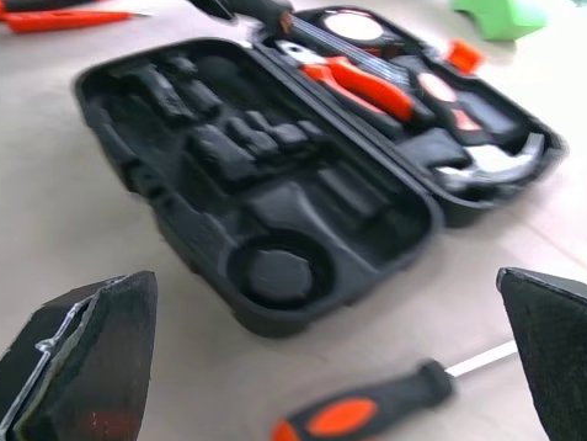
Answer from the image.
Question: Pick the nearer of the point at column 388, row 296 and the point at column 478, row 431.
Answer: The point at column 478, row 431

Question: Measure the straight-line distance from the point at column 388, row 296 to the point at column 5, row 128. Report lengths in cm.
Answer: 27.6 centimeters

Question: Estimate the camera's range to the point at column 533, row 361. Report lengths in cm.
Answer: 8.8 centimeters

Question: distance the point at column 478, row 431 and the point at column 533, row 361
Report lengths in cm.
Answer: 16.7 centimeters

